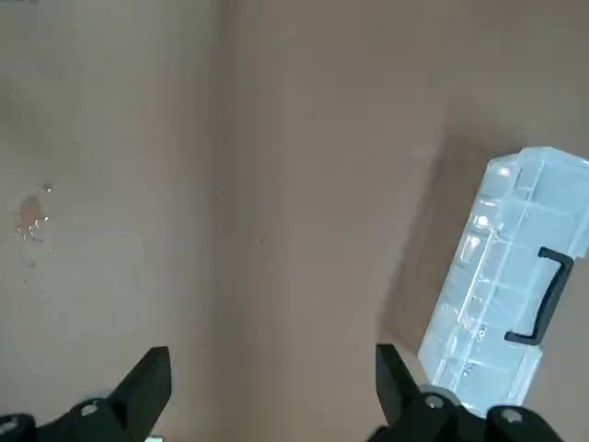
From the lens, the spot at (123, 205) is about 58.3 centimetres away.
The distance between the lens and the spot at (149, 167) is 57.2 centimetres.
The spot at (403, 414) and the spot at (123, 205) sit about 58.5 centimetres from each other.
The spot at (311, 226) has a depth from the camera of 56.8 centimetres.
The spot at (519, 52) has a depth from the camera of 52.0 centimetres.
Along the depth axis, the spot at (315, 291) lies beyond the spot at (403, 414) by 48.8 centimetres.
From the spot at (149, 167) to the spot at (315, 291) it is 33.5 centimetres.
The image puts the spot at (445, 71) at a depth of 52.9 centimetres.
